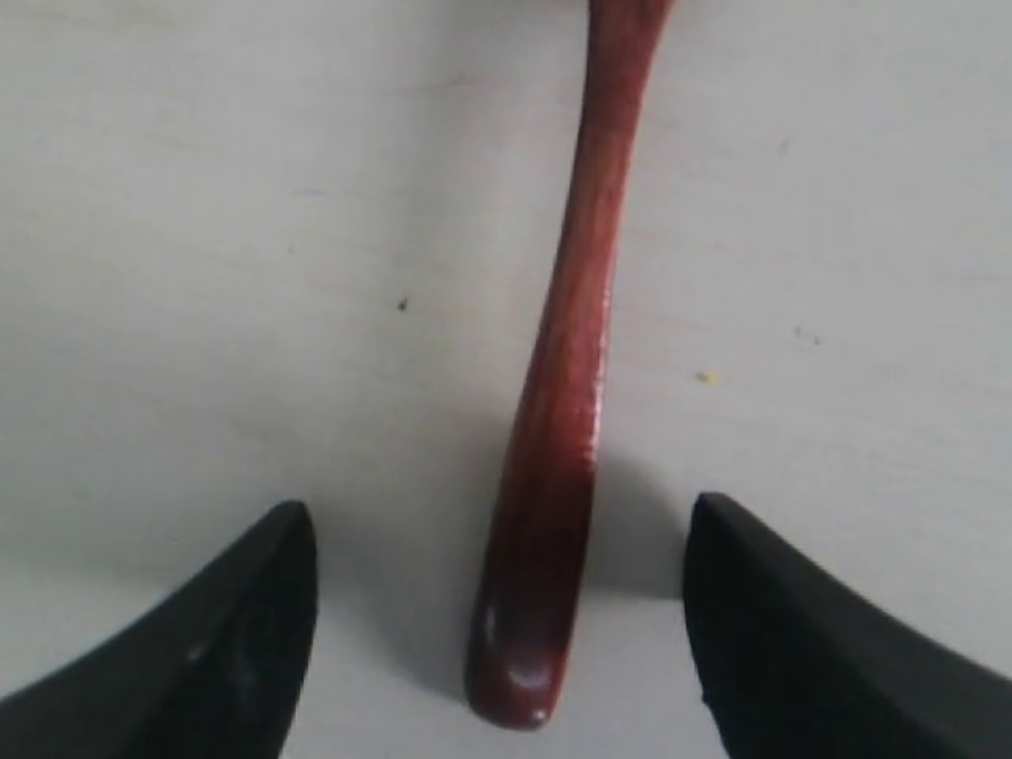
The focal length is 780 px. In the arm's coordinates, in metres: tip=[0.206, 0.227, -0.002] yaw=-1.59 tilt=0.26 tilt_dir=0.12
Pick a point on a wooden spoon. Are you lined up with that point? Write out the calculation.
Wooden spoon: pixel (528, 592)
Spot straight below the gripper: (499, 552)
Offset right in the picture ≈ 0.004 m
Offset up in the picture ≈ -0.005 m
Picture right, in the arm's axes = (cos(yaw), sin(yaw)) = (cos(-1.59), sin(-1.59)) = (-0.019, -1.000)
Picture up, in the arm's axes = (-sin(yaw), cos(yaw)) = (1.000, -0.019)
Move = offset right × picture right + offset up × picture up = 0.004 × (-0.019, -1.000) + (-0.005) × (1.000, -0.019) = (-0.005, -0.004) m
Target = tip + move = (0.206, 0.227) + (-0.005, -0.004) = (0.201, 0.223) m
Distance to move = √((-0.005)² + (-0.004)²) = 0.006 m
Lined up (within 0.02 m)? 0.006 < 0.02, so yes
